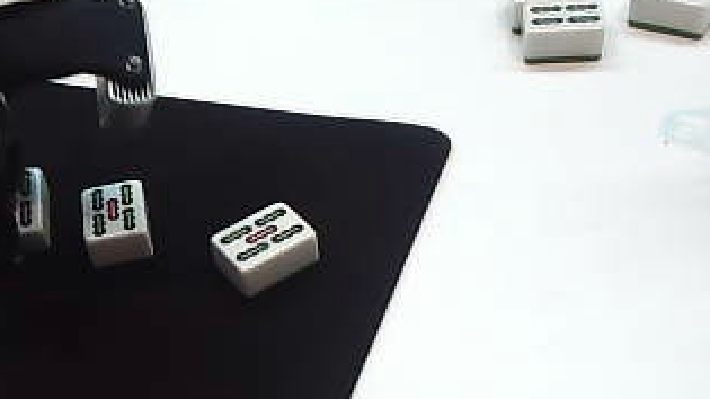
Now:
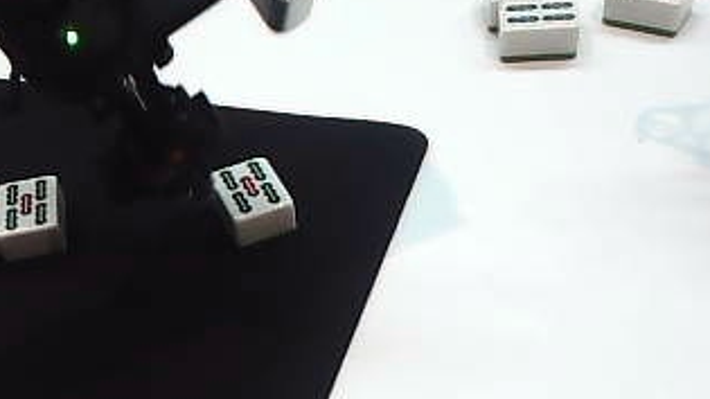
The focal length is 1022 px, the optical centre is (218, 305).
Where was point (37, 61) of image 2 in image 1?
moved
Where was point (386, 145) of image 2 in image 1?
[405, 146]
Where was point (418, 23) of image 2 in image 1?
[440, 25]
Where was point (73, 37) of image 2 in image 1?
moved
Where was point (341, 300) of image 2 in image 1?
[361, 302]
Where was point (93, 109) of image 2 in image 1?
moved
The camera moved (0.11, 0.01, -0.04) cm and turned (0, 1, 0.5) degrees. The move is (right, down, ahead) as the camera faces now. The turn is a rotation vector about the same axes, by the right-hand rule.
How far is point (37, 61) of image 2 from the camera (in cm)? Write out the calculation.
In image 1: it moved, so can't triangulate
Estimated depth ~ 41.5 cm
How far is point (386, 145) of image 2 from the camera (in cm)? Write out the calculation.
In image 1: (405, 146)
Lens distortion: small
Corrected for the turn = (405, 146) rotated by (0, -1, -0.5) degrees = (385, 145)
Disparity in x = 385 - 386 = -1 px, too small to triangulate
Estimated depth ~ 57.1 cm
